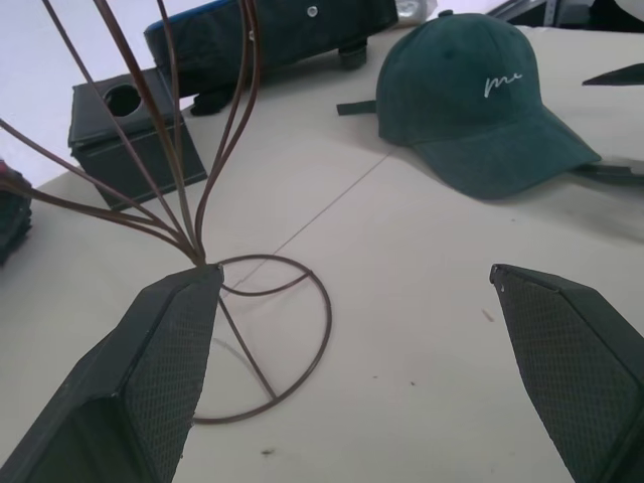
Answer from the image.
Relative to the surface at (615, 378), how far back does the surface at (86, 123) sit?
14.5 in farther.
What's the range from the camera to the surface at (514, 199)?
14.2 in or so.
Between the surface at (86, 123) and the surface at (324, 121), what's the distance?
That's roughly 11.1 in.
